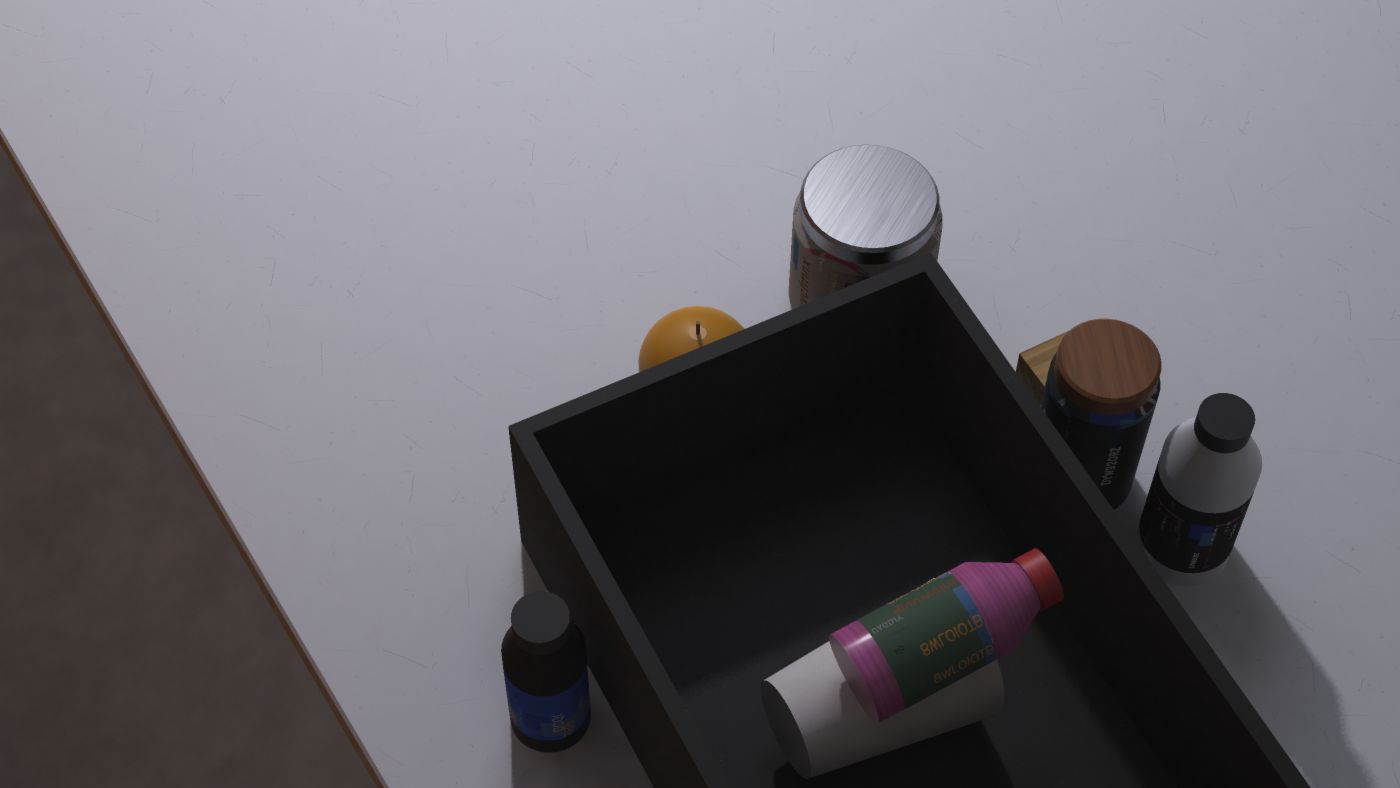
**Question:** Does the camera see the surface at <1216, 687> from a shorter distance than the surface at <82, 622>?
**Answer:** yes

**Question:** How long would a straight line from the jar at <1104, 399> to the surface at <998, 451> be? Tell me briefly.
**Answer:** 8 cm

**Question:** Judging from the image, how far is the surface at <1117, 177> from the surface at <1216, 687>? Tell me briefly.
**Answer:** About 44 cm, straight-line.

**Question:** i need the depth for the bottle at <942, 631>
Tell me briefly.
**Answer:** About 117 cm.

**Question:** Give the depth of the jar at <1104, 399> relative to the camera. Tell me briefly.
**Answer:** 126 cm from the camera.

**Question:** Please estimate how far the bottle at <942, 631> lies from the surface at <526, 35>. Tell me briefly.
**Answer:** Approximately 59 cm.

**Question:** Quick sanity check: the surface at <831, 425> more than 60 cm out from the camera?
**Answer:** yes

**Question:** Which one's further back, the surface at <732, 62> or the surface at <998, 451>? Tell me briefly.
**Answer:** The surface at <732, 62>.

